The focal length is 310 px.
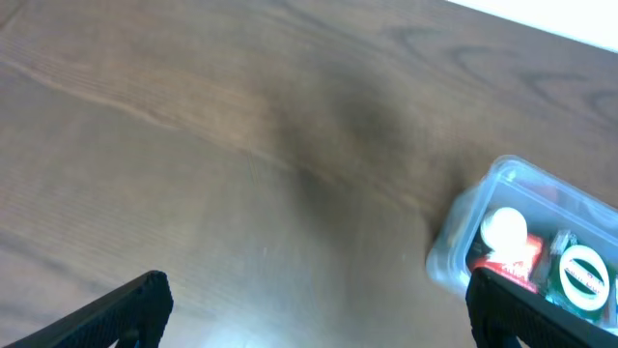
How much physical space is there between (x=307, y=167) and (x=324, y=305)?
16.1 centimetres

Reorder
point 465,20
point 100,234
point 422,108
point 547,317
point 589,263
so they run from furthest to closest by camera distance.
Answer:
1. point 465,20
2. point 422,108
3. point 100,234
4. point 589,263
5. point 547,317

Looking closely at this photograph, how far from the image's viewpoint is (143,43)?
43.6 cm

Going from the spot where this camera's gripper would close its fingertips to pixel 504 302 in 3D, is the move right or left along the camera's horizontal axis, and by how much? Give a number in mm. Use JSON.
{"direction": "right", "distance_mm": 49}

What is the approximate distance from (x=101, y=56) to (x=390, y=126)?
0.404 metres

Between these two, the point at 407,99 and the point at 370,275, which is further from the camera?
the point at 407,99

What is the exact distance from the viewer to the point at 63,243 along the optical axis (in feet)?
1.137

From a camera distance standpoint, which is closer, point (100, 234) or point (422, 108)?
point (100, 234)

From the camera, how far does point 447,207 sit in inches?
15.11

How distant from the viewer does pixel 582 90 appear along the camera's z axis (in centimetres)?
45.0

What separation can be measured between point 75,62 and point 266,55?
257 millimetres

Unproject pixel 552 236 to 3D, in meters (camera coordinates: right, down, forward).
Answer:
(0.258, 0.066, 0.333)

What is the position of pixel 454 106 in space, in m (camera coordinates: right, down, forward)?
(0.196, -0.094, 0.430)

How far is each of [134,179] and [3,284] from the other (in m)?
0.166

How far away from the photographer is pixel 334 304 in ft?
1.121

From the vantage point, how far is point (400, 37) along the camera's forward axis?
0.463m

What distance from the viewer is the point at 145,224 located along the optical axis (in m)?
0.358

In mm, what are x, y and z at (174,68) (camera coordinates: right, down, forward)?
(-188, -146, 426)

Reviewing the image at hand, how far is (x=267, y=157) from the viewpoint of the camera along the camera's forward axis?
0.392 m

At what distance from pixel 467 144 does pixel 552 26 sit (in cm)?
26.0

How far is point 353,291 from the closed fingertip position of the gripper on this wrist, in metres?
0.274

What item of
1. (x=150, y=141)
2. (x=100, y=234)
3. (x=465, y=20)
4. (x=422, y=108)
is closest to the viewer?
(x=100, y=234)

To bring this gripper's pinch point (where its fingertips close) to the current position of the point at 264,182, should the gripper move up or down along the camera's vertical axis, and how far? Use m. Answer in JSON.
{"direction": "up", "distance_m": 0.025}

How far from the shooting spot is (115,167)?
1.237 ft

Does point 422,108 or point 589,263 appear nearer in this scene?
point 589,263

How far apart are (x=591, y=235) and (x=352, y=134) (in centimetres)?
27.6

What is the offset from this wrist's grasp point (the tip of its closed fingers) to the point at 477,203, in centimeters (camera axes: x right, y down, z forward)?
(15.2, -0.8, 18.9)
